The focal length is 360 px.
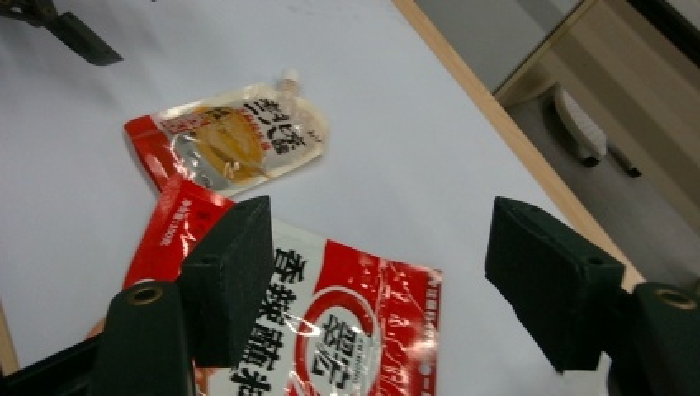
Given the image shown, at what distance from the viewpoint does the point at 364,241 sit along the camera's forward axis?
1.002 feet

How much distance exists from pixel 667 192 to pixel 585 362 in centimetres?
149.6

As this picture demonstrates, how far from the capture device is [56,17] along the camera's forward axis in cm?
23.7

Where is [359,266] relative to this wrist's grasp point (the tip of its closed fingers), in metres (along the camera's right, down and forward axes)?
(-0.001, 0.049, 0.176)

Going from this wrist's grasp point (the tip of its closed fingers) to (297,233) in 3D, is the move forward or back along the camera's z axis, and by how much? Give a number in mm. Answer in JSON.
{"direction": "forward", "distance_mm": 168}

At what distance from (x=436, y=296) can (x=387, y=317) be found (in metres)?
0.04

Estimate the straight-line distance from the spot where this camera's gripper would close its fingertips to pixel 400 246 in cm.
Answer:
21.2

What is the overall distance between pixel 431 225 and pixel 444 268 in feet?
0.14

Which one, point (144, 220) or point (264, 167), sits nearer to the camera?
point (144, 220)

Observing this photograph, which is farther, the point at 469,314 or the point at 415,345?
the point at 469,314

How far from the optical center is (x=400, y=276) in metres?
0.29

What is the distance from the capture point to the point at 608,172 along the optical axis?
5.775 ft

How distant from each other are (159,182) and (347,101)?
0.21 m

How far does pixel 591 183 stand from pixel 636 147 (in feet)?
1.58

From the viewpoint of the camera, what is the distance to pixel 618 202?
5.438 feet

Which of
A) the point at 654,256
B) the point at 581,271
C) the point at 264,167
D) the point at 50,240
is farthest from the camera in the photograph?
the point at 654,256

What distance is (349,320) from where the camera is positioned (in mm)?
263

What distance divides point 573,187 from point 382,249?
5.236 feet

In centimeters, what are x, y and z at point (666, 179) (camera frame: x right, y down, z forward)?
(104.1, -6.1, 116.8)

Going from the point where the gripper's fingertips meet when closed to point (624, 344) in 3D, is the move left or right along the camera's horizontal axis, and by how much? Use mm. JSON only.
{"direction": "right", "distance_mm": 40}

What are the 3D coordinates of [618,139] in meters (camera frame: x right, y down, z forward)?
(0.936, -0.203, 1.238)

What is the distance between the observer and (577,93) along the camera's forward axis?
129.8 centimetres

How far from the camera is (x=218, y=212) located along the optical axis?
256 mm

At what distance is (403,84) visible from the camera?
44.1 cm

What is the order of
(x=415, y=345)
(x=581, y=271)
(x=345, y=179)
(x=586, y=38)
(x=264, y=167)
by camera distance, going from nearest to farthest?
(x=581, y=271), (x=415, y=345), (x=264, y=167), (x=345, y=179), (x=586, y=38)

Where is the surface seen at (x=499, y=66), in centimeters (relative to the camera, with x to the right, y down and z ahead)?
(60.9, -53.1, 144.7)

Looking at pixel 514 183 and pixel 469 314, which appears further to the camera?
pixel 514 183
